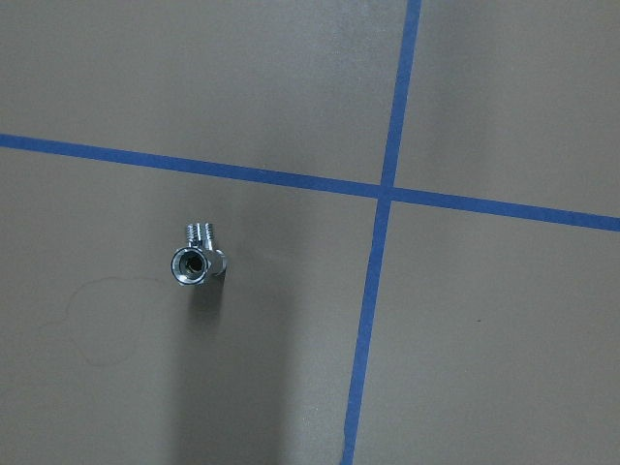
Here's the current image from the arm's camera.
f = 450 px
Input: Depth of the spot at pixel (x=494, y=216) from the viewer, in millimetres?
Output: about 329mm
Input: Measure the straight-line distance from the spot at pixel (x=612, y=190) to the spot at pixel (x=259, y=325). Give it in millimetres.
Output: about 277mm
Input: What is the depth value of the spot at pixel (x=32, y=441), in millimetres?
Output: about 348mm
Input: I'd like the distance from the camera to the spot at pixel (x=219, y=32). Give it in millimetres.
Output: about 338mm
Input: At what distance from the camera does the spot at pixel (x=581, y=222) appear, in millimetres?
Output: about 326mm
